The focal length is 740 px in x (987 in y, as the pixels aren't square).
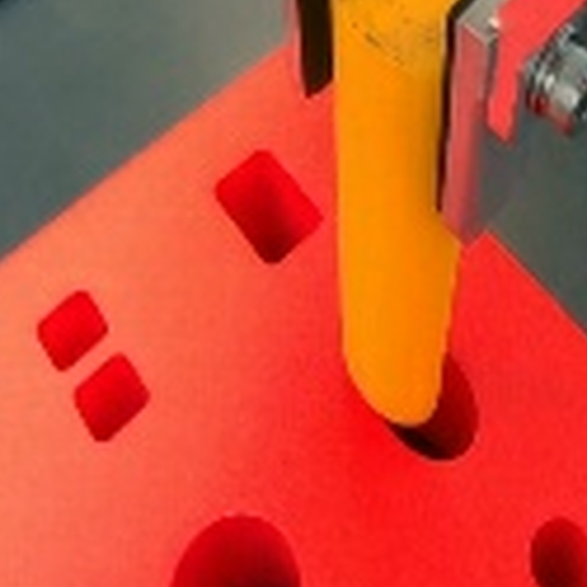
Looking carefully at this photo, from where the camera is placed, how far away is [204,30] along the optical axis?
37.0 centimetres

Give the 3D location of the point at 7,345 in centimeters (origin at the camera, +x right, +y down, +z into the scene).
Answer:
(-9.0, 1.2, 24.1)

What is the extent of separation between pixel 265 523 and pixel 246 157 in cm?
10.3

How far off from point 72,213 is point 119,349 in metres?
0.048

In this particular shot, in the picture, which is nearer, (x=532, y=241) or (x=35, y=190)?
(x=532, y=241)

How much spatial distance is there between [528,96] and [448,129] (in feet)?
0.062

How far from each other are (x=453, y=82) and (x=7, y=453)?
0.541 feet

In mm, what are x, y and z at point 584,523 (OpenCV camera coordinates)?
(80, 48, 196)

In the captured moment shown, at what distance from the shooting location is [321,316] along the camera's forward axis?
0.765 feet

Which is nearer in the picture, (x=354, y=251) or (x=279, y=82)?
(x=354, y=251)

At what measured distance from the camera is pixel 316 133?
0.878ft

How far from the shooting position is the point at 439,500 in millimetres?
203

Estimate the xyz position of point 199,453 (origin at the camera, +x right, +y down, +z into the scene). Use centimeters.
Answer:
(-2.7, 3.5, 21.7)

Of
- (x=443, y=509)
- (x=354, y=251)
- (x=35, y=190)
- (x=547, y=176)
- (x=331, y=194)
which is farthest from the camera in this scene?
(x=35, y=190)

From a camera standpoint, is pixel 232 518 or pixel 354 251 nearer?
pixel 354 251

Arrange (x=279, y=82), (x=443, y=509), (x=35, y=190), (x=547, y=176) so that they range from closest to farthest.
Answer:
(x=443, y=509)
(x=279, y=82)
(x=547, y=176)
(x=35, y=190)

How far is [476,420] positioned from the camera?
0.215 metres

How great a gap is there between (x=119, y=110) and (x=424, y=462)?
0.211 metres

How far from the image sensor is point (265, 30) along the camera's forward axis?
14.42 inches

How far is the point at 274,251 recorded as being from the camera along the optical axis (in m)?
0.292

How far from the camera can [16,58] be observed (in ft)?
1.223

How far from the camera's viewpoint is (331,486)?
209 millimetres

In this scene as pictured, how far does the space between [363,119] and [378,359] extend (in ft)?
0.227
